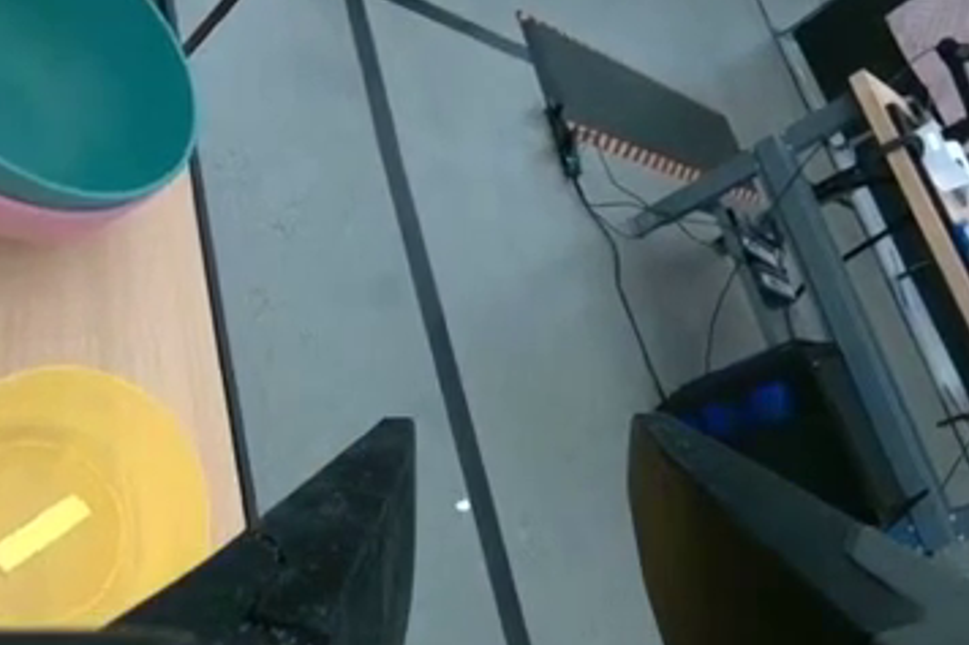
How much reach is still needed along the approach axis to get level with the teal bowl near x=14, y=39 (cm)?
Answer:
35.7
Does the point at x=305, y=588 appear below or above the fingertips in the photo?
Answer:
below
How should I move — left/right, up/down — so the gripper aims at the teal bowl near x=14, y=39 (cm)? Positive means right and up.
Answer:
-22.1, 2.5
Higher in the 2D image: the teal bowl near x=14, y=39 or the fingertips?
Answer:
the teal bowl near x=14, y=39
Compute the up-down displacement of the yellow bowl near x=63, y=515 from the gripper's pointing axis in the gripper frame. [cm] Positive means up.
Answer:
-16.8
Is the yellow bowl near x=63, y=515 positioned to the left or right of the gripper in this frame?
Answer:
left
